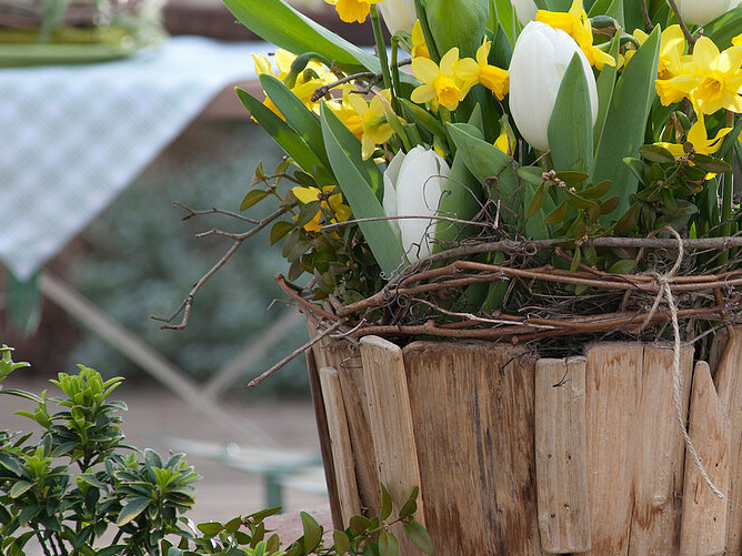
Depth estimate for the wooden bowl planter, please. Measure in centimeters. Around 106.7cm.
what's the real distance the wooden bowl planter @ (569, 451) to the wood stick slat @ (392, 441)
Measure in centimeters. Around 10.2cm.
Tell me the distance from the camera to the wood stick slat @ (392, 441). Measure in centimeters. Around 108.7cm.
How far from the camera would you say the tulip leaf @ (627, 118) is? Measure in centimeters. Around 105.5cm.
